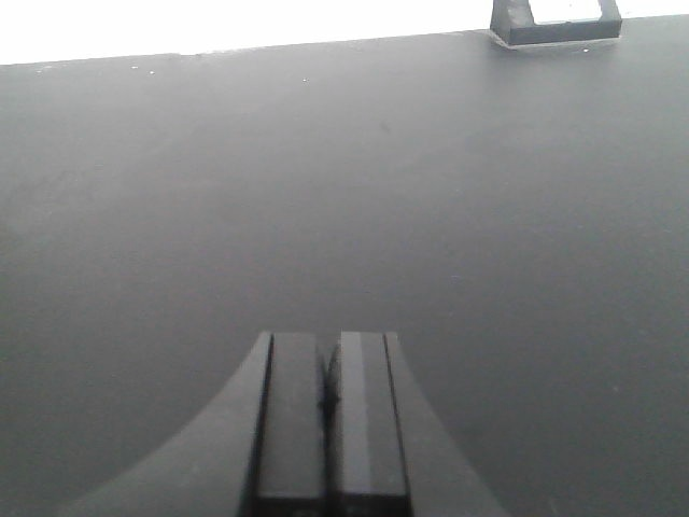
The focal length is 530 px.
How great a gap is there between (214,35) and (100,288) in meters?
0.59

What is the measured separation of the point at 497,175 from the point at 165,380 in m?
0.31

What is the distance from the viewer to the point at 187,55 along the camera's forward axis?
2.712 feet

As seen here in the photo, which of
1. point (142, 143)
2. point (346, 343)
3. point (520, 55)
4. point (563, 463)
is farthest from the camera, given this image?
point (520, 55)

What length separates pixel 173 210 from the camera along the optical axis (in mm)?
435

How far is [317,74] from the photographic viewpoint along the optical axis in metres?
0.70

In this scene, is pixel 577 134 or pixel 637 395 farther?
pixel 577 134

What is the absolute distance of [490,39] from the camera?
32.02 inches

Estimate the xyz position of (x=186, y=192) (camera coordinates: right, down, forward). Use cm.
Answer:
(-12.5, -3.7, 46.0)

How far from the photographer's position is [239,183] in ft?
1.53

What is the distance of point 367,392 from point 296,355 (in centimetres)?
1.8

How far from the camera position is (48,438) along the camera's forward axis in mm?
258

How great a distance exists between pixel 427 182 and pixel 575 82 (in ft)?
0.94

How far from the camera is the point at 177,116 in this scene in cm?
60.5

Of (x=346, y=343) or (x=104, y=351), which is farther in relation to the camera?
(x=104, y=351)

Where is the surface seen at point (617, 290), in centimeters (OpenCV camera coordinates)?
(17.2, 3.4, 32.3)

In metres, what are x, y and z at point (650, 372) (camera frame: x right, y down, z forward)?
(0.160, 0.069, 0.270)

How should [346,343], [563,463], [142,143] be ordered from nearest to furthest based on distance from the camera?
[346,343]
[563,463]
[142,143]

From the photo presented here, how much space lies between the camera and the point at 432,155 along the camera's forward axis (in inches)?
19.05

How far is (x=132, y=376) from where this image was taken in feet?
0.95

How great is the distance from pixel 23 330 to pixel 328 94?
1.390ft

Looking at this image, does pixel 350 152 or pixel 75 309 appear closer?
pixel 75 309

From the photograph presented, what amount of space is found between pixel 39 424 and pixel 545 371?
25.6 centimetres
